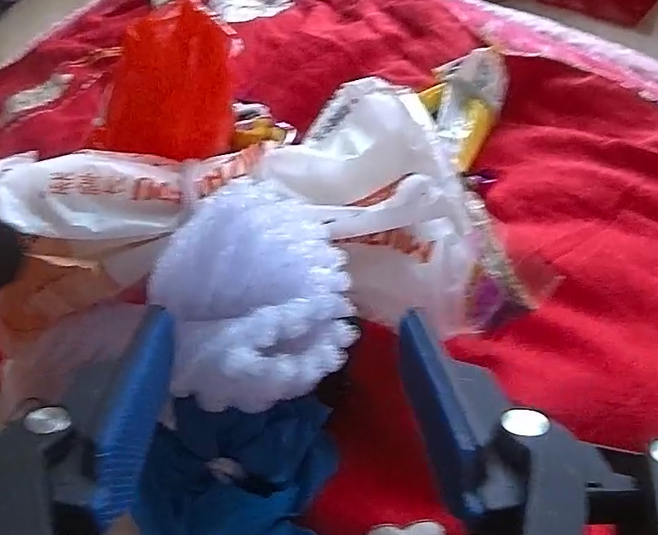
foreground pick, the point at (521, 100) vs the point at (431, 139): The point at (431, 139).
nearer the camera, the point at (387, 353) or the point at (472, 137): The point at (387, 353).
proximity winner the point at (175, 476) vs the point at (535, 526): The point at (535, 526).
the point at (185, 250) depth from viewpoint: 0.125 meters.
